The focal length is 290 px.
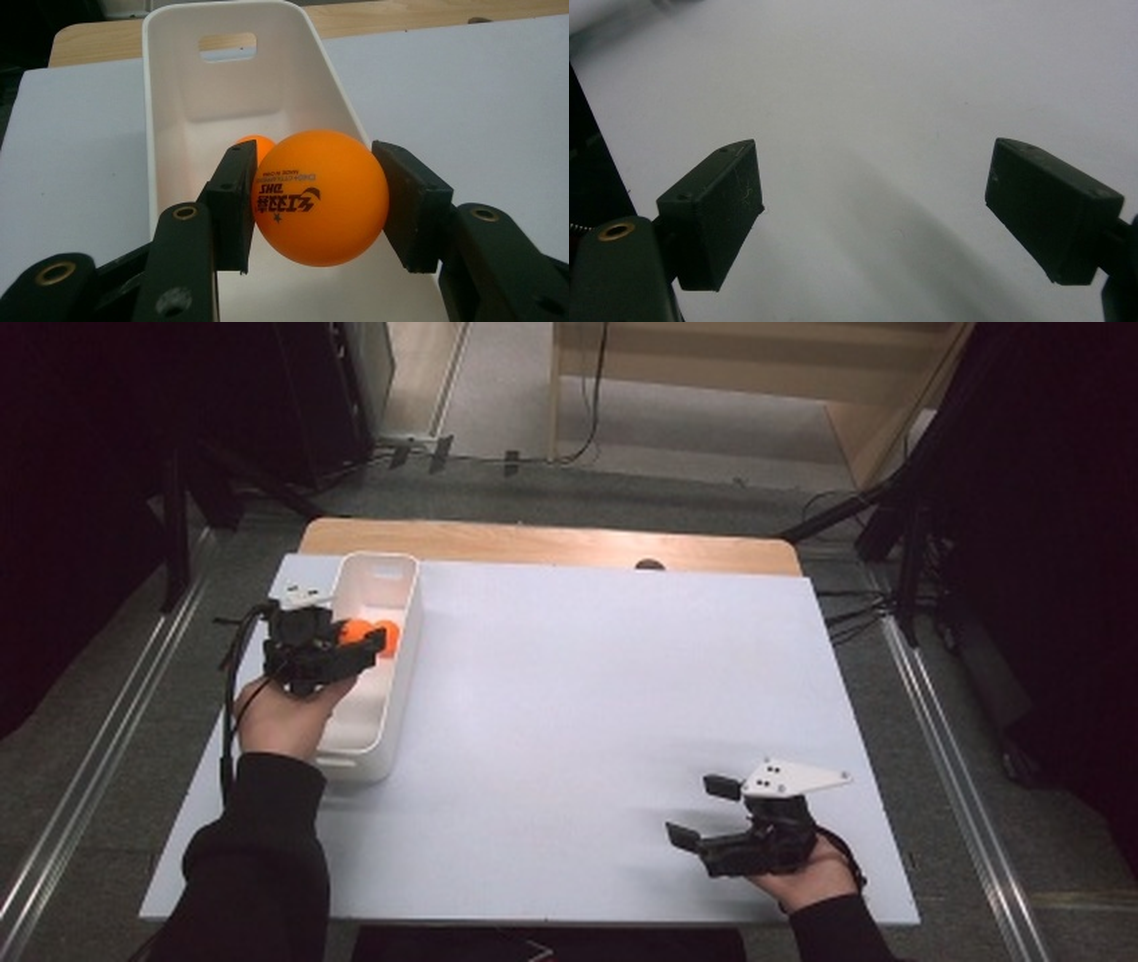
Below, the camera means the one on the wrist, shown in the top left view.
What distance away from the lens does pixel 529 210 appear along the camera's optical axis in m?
0.23

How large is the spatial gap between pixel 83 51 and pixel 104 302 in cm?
35.8

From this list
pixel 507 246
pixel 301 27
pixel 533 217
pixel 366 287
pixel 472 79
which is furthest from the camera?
pixel 472 79

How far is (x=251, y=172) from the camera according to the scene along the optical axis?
94 millimetres

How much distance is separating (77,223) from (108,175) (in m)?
0.04

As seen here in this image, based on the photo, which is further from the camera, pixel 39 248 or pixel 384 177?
pixel 39 248

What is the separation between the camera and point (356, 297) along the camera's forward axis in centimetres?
17.4

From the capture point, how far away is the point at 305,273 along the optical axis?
0.632 ft

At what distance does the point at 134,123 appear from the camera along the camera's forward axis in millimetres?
251

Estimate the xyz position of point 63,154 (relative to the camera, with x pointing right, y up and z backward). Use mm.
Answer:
(-177, 5, -231)

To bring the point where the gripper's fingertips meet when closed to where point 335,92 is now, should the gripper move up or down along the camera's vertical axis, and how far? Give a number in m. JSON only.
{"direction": "up", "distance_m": 0.038}

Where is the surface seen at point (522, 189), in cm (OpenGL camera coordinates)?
(20.0, -2.4, -24.2)

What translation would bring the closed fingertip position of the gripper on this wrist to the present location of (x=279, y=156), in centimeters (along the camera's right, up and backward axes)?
(-1.1, 0.3, 2.4)

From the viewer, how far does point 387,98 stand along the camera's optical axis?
290 mm

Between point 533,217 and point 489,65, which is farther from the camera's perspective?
point 489,65

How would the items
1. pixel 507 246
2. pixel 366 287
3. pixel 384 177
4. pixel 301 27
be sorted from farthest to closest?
pixel 301 27 > pixel 366 287 > pixel 384 177 > pixel 507 246

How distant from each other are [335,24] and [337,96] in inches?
11.14

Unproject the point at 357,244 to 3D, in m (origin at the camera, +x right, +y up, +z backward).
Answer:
(0.021, -0.024, -0.082)

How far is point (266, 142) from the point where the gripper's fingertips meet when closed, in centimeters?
9.3

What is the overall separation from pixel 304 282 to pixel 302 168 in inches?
5.19

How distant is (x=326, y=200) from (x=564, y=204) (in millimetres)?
271

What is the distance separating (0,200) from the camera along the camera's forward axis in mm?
209

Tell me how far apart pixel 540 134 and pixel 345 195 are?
0.30m

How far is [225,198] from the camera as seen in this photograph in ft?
0.25

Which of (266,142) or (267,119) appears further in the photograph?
(267,119)

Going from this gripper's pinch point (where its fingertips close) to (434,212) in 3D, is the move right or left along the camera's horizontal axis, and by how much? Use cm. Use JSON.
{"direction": "right", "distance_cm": 2.9}

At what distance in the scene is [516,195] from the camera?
0.24 m
